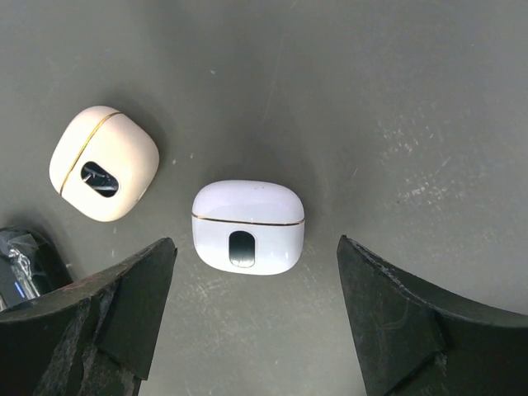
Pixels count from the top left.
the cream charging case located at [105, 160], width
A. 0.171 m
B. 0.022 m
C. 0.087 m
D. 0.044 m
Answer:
D.
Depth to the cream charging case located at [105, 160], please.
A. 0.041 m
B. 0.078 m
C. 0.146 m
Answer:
C.
